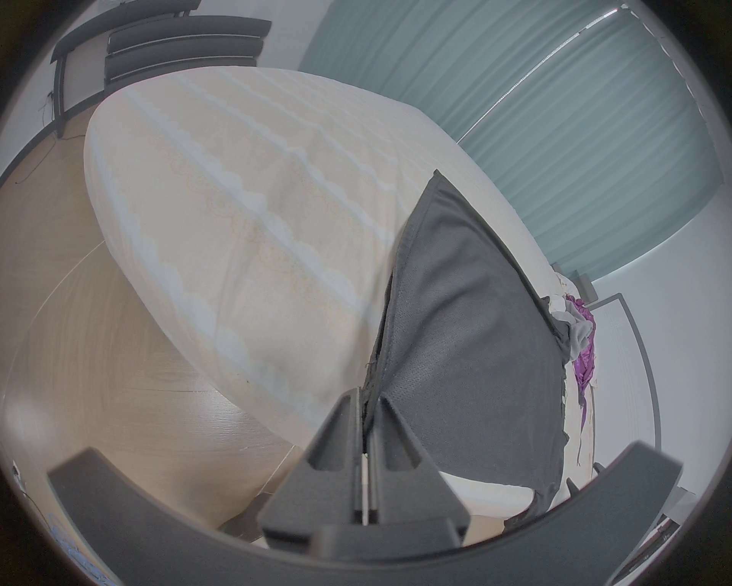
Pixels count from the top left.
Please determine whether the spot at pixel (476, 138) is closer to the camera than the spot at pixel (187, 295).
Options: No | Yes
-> No
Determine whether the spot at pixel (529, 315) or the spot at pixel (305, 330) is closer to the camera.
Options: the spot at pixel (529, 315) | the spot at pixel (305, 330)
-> the spot at pixel (305, 330)
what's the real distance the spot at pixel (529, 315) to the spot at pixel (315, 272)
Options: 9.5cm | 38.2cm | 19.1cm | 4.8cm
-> 38.2cm
